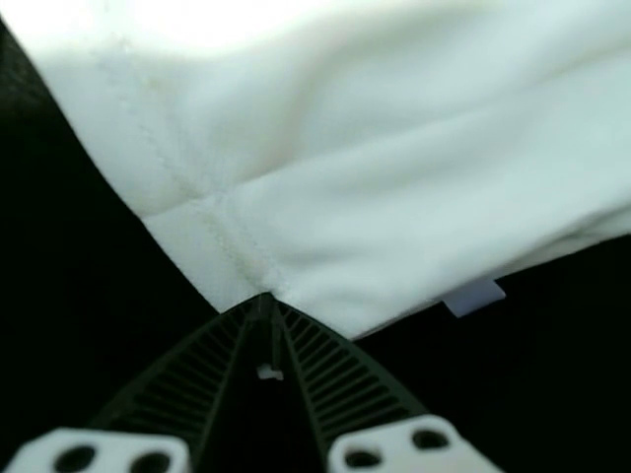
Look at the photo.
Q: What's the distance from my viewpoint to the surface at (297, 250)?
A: about 14.4 centimetres
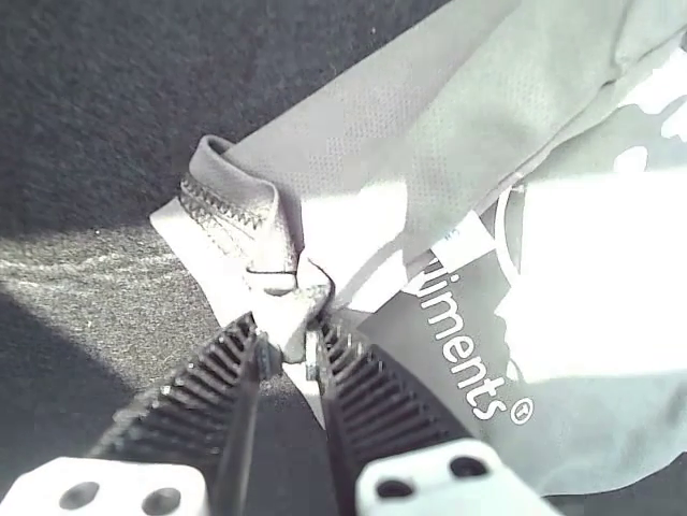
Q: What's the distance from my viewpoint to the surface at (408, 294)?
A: about 17.3 centimetres
